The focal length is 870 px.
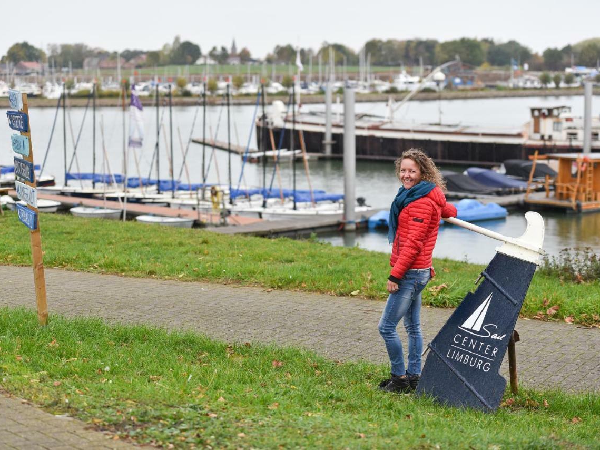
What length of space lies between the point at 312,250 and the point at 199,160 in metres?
53.5

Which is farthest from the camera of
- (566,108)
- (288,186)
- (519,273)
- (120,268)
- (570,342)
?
(566,108)

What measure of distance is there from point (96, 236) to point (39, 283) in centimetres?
756

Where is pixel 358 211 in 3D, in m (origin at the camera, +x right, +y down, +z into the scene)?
(2.25, -0.52, 33.49)

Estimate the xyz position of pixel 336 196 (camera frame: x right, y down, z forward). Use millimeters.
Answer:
(1507, -1152, 35577)

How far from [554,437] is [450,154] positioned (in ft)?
209

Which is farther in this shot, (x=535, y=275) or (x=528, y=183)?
(x=528, y=183)

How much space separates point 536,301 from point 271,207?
23815 millimetres

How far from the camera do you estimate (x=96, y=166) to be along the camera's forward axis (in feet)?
206

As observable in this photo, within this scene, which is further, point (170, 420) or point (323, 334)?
point (323, 334)

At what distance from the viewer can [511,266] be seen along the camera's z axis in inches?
246

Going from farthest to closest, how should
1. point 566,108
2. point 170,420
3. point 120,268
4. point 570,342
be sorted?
1. point 566,108
2. point 120,268
3. point 570,342
4. point 170,420

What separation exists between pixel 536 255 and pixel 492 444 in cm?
159

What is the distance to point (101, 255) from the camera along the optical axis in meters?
12.7

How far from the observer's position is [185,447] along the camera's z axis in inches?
192

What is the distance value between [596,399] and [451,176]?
37723 mm

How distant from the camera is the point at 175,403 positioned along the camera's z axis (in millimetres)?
5622

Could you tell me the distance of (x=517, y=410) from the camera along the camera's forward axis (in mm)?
6468

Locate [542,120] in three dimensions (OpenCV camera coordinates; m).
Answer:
(17.46, -7.48, 62.69)

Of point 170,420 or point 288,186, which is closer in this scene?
point 170,420

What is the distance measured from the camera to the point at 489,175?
148 feet

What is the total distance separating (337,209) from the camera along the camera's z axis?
33.3 meters

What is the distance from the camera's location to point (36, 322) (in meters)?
7.96
